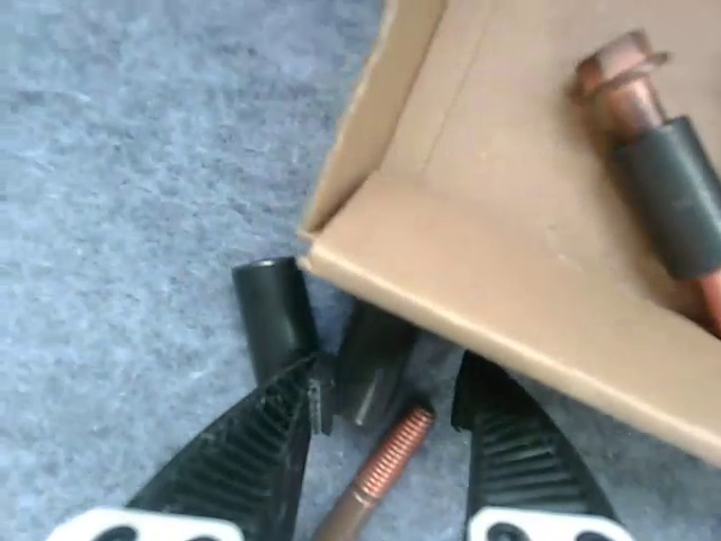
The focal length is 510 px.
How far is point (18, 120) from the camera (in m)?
0.14
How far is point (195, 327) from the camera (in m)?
0.14
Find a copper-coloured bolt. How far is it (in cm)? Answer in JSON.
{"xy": [381, 459], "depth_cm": 13.6}
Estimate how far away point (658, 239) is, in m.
0.12
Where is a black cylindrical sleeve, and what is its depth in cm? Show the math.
Position in the image: (372, 357)
Edges: (337, 355), (403, 378)
Size in pixels = √((403 - 337)² + (378 - 355)²) = 70 px
Real size ≈ 1.8 cm
Depth = focal length × real size / size in pixels = 510 × 1.8 / 70 = 13.1 cm
